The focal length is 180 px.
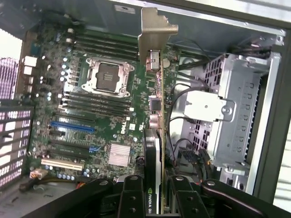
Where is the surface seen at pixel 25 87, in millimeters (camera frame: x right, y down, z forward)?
(-242, -47, 359)

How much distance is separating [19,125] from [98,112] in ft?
0.494

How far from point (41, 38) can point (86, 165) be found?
0.283m

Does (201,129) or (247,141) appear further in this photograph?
(201,129)

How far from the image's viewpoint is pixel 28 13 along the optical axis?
29.9 centimetres

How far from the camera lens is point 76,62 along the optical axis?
375mm

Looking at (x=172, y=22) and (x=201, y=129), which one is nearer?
(x=172, y=22)

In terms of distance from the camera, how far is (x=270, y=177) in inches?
9.62

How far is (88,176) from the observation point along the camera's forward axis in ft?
1.237

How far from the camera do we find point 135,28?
1.091 ft

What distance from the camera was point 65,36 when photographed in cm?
37.2

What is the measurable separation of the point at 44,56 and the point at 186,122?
33.3 centimetres

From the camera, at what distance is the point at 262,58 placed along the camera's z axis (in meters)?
0.269

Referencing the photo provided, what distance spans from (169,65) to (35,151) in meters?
0.342

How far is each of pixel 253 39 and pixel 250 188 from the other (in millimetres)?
228

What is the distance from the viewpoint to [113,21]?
320 mm

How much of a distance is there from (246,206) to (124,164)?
0.322m

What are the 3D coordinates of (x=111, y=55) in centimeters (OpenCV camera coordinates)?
(-7.0, -11.7, 37.6)

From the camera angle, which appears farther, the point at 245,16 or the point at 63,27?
the point at 63,27

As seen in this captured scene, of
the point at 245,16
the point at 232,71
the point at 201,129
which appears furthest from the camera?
the point at 201,129

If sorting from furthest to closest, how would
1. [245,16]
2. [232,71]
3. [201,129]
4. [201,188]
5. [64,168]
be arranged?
[64,168], [201,129], [232,71], [245,16], [201,188]

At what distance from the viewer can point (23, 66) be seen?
0.345 m

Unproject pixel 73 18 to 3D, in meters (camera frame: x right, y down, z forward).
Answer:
(-0.137, -0.178, 0.339)
